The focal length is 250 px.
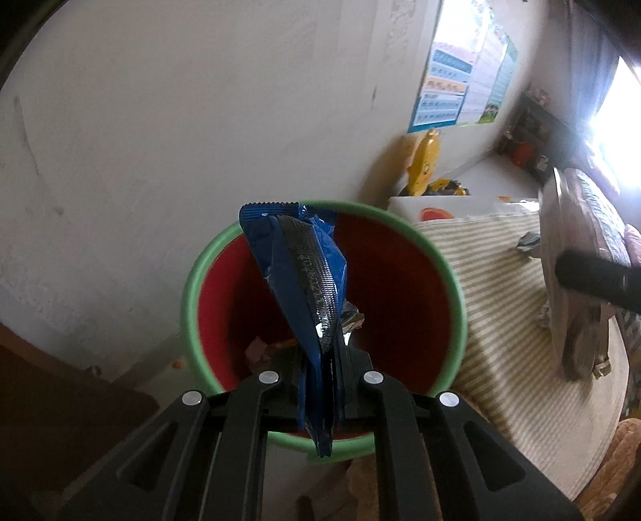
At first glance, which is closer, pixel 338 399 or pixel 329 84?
pixel 338 399

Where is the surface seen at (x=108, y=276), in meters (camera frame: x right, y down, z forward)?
(-0.354, 0.011, 0.298)

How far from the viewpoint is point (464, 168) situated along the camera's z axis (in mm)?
1262

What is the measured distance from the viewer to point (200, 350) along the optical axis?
15.6cm

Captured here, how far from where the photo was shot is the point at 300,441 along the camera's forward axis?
0.443 feet

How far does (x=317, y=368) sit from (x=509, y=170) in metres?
2.379

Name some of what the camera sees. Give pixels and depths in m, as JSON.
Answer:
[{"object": "blue snack wrapper", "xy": [305, 277], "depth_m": 0.103}]

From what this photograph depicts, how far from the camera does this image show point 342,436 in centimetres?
14.7

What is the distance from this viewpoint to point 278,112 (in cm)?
33.1

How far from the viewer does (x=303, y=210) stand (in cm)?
13.4

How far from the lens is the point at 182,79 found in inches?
7.71

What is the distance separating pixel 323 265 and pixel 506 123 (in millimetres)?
2365

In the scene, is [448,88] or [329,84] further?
[448,88]

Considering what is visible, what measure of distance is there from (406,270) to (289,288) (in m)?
0.192

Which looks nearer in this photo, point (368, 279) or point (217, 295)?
point (217, 295)

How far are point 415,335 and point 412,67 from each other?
589 millimetres

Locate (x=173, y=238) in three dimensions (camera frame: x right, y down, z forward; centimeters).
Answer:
(-24.9, -5.2, 36.3)

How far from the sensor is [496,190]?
4.208 ft
